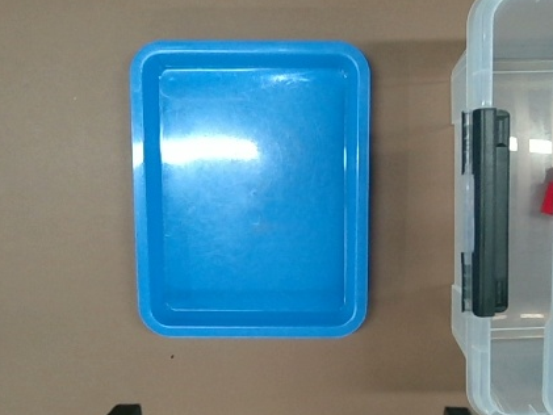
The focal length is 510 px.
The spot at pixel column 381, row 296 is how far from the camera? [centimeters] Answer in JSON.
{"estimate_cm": 60.5}
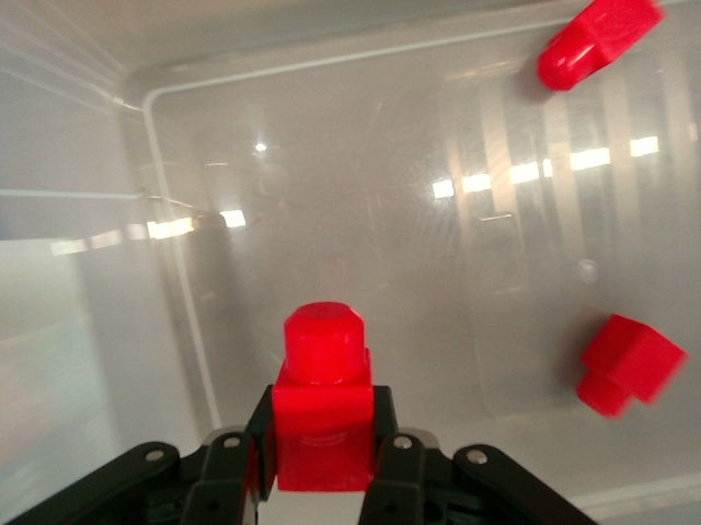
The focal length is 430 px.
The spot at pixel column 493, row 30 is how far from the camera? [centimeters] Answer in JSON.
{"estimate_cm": 24.9}
